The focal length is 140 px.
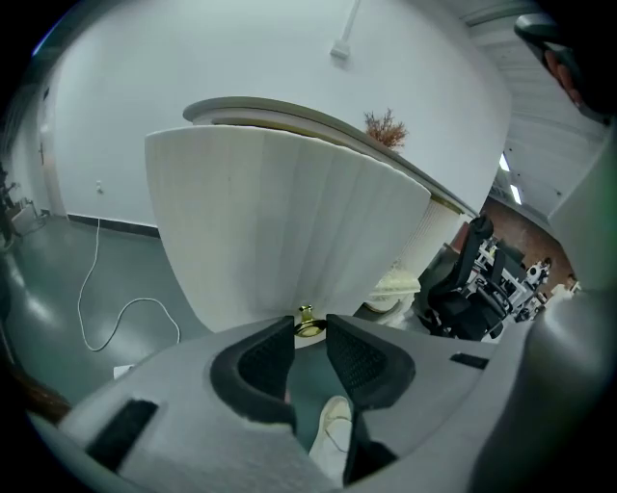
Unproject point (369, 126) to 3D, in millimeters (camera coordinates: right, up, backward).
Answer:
(306, 581, -566)

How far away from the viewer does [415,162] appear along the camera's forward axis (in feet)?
2.533

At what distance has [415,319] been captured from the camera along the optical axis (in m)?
0.996

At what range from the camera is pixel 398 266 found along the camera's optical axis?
51.6 centimetres

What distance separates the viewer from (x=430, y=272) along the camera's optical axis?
128.6cm

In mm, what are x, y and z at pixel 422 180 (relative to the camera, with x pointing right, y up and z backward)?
(317, 176, -319)

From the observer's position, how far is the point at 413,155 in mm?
746

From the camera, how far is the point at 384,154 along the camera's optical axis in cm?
24.2

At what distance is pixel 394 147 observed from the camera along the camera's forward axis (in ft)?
1.980

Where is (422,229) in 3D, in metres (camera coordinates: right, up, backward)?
(0.520, 0.067, -0.554)

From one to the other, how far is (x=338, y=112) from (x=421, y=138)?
23.26 inches

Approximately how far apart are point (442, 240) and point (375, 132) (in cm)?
61.9

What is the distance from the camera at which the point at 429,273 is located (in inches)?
50.61

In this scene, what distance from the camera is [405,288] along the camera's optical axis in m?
0.445
